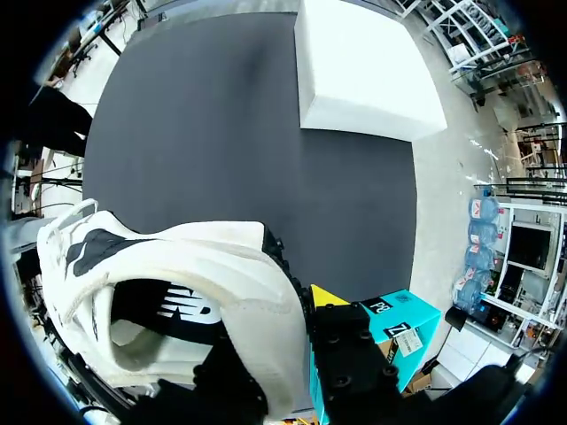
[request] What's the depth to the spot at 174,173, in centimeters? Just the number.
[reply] 32.8
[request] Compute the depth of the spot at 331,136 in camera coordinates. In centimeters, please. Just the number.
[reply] 37.4
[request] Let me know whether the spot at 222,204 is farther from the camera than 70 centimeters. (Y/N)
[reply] N
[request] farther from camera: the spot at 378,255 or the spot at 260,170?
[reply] spot at 378,255
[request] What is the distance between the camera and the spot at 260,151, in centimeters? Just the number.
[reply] 35.5
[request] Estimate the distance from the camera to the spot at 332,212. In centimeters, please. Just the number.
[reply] 38.9
